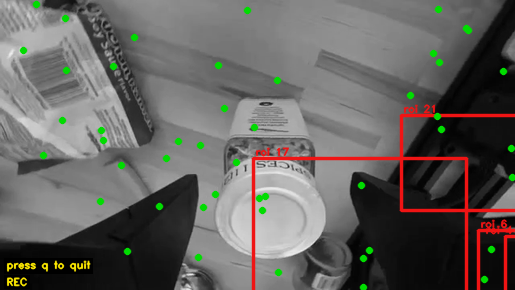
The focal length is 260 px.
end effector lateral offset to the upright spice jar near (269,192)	left by 0.2 inches
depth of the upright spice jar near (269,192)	3.6 inches
